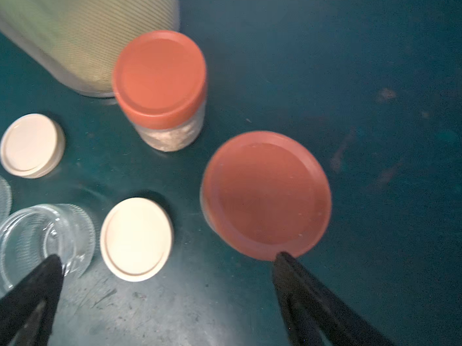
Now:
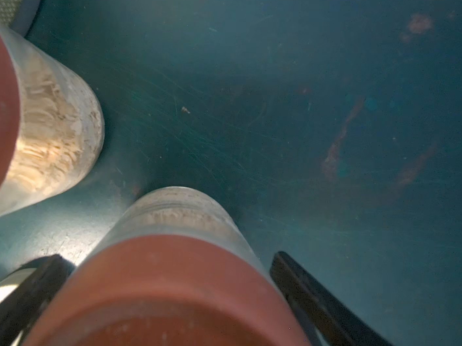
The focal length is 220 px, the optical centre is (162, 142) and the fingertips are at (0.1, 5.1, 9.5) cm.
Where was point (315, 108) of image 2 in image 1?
[326, 130]
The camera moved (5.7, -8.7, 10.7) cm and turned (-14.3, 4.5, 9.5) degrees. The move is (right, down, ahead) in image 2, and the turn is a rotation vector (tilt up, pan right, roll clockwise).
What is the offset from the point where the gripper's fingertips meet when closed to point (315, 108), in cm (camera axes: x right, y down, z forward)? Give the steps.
Match in image 1: (326, 130)
Lens distortion: small
Corrected for the turn = (326, 130) rotated by (14.3, -4.5, -9.5) degrees = (301, 49)
Disparity in y = 49 - 108 = -59 px
Pixels from centre = 49 - 142 = -93 px
Depth = (focal length * move down - pixels from centre * move ahead) / disparity = (220 * (-8.7) - (-93) * 10.7) / (-59) = (-1914 - (-995.1)) / (-59) = -918.9 / (-59) = 15.6 cm
Right of the camera ≈ 10.9 cm
Down from the camera ≈ -2.2 cm
From the fingertips = (right, down, depth) - fingertips = (10.9, -2.2, 15.6) - (0.1, 5.1, 9.5) = (10.8, -7.3, 6.1) cm
Would the fingertips close on that exact spot? no
